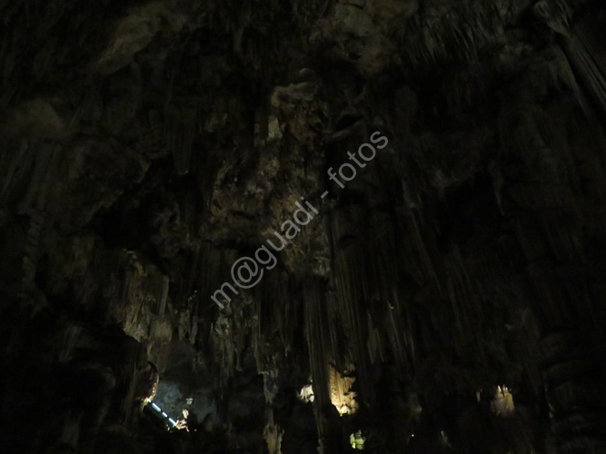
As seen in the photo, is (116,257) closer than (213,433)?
Yes

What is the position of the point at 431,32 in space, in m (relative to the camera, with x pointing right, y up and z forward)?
(2.10, 3.20, 7.59)

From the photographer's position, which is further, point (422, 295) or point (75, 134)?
point (422, 295)

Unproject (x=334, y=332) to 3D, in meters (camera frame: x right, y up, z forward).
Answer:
(0.84, -2.81, 12.26)

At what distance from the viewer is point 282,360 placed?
1383 cm

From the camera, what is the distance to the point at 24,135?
6.42m

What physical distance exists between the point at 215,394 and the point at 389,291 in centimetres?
895

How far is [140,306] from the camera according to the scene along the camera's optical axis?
10.2 m

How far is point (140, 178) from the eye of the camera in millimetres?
8511

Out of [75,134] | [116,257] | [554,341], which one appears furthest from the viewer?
[116,257]

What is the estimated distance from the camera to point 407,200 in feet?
28.7

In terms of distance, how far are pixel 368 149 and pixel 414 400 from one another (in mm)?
6543

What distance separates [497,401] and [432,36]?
9227 mm

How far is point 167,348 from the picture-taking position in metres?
12.4

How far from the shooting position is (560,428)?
5.32 metres

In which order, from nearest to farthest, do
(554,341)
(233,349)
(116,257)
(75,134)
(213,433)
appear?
1. (554,341)
2. (75,134)
3. (116,257)
4. (213,433)
5. (233,349)

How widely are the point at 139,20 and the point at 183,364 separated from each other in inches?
610

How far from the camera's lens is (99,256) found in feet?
27.4

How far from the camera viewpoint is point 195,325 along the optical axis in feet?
38.4

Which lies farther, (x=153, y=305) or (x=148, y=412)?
(x=148, y=412)

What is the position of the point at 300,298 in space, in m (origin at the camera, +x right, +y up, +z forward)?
(-0.07, -1.93, 12.47)

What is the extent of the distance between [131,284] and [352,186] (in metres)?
4.94

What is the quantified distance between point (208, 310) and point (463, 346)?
6.24 metres
